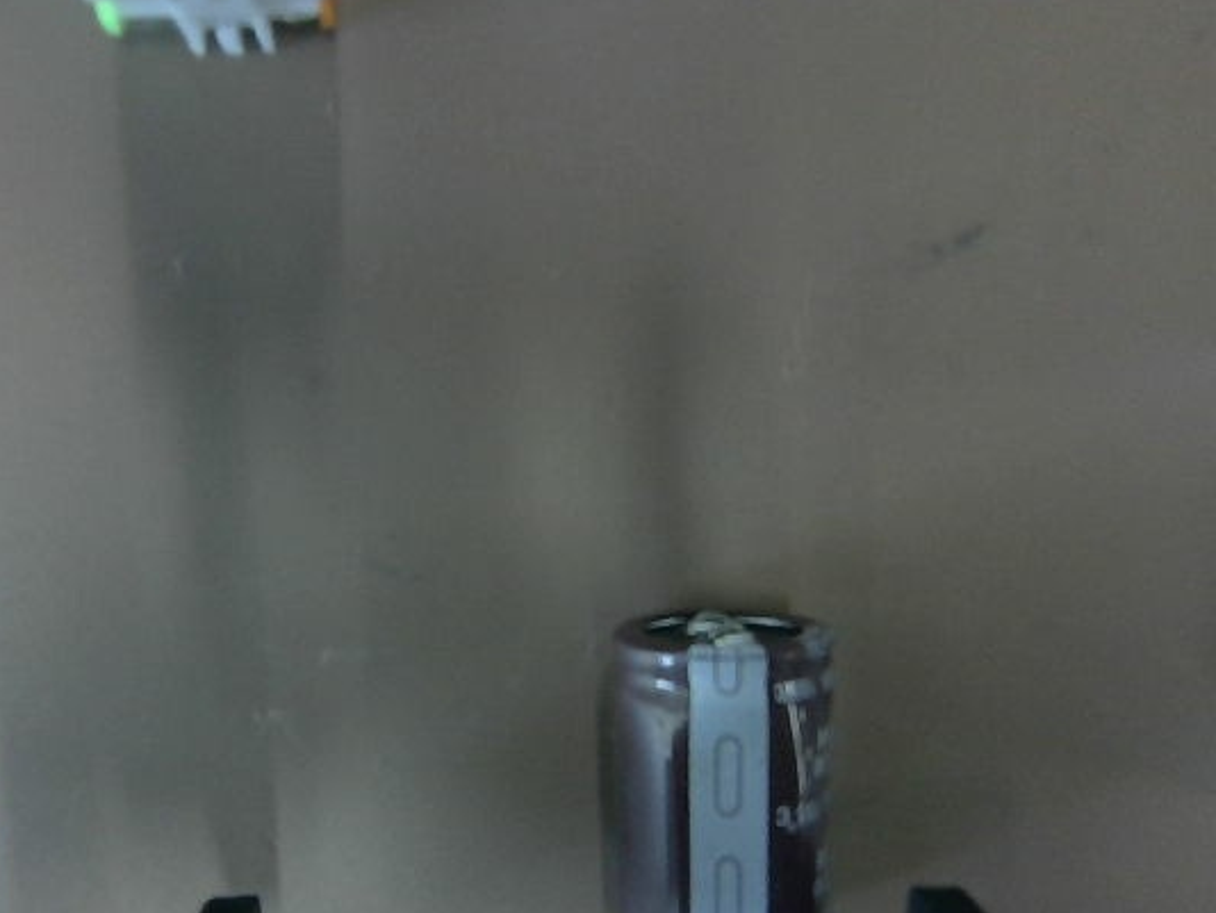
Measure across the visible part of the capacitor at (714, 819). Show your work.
True size: about 3.1 cm
Edge pixels: (608, 819), (824, 821)
Apparent size = sqrt((824 - 608)^2 + (821 - 819)^2) = 216 px
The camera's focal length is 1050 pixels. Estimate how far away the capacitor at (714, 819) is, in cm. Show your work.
Distance = focal length * true size / apparent size = 1050 * 3.1 / 216 = 15.1 cm
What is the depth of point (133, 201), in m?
0.152
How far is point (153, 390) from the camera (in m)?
0.155
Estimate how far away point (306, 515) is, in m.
0.158
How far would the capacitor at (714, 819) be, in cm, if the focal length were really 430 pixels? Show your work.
Distance = focal length * true size / apparent size = 430 * 3.1 / 216 = 6.2 cm
